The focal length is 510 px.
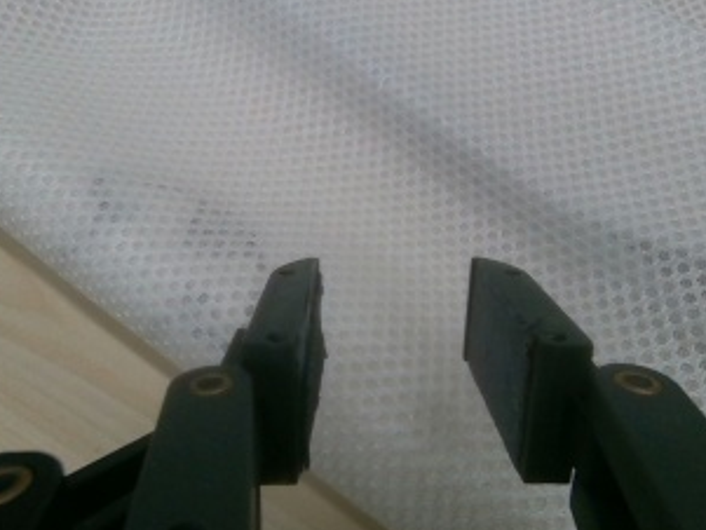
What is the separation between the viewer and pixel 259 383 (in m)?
0.074

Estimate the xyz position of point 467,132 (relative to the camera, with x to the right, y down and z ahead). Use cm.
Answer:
(4.2, -4.8, 18.6)

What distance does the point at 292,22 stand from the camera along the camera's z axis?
0.200 metres

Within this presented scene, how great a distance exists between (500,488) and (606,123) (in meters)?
0.135

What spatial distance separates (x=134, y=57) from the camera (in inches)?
7.97

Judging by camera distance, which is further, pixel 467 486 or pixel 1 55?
pixel 1 55

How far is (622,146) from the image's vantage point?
0.610ft

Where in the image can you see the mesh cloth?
(510, 160)

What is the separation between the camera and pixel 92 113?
0.193 meters

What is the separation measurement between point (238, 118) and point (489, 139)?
0.094 meters

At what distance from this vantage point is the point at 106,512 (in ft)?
0.200

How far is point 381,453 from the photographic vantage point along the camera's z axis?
0.473 feet

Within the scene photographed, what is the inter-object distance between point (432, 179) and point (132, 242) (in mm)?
105

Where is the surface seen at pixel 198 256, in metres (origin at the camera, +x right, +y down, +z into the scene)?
(-0.052, -0.003, 0.170)

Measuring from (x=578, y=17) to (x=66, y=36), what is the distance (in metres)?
0.205

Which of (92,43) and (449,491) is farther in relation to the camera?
(92,43)

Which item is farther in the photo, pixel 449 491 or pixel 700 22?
pixel 700 22

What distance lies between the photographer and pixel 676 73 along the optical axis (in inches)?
7.55
